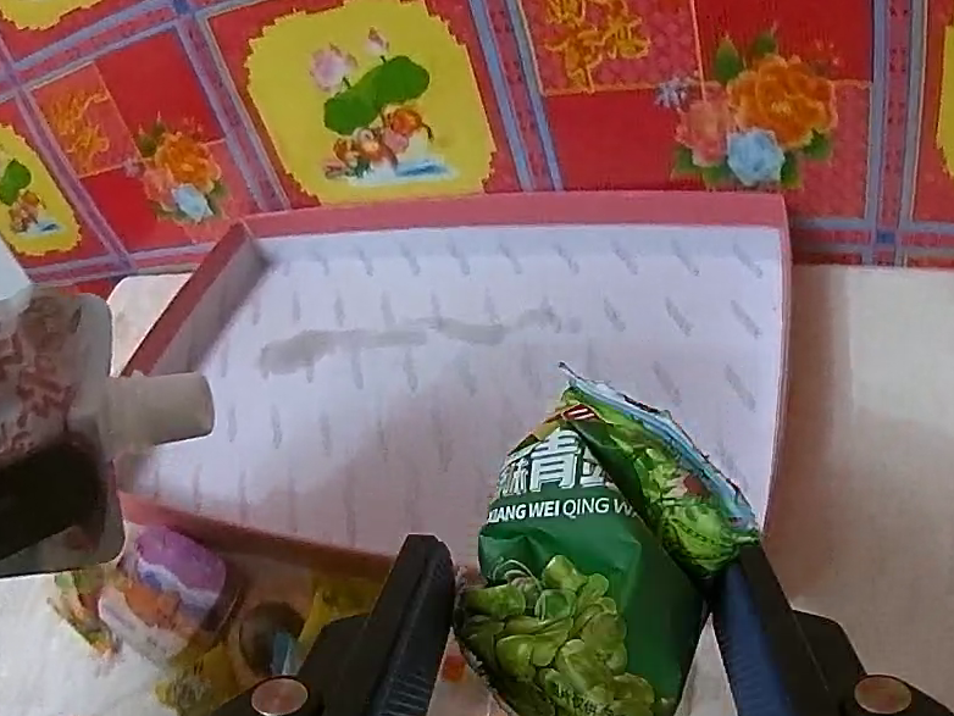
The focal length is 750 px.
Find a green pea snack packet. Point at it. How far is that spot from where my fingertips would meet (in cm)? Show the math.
Where the fingertips would meet: at (592, 563), depth ≈ 12.9 cm
Green pea snack packet: at (608, 529), depth ≈ 10.3 cm
Forward = object depth − fingertip depth = 10.3 − 12.9 = -2.6 cm
Right of the fingertips ≈ 0.2 cm
Down from the fingertips ≈ -1.2 cm
Total distance = √(forward² + right² + down²) = √((-2.6)² + 0.2² + (-1.2)²) = 2.9 cm
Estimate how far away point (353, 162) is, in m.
0.33
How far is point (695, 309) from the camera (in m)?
0.30
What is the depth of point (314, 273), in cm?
36.9
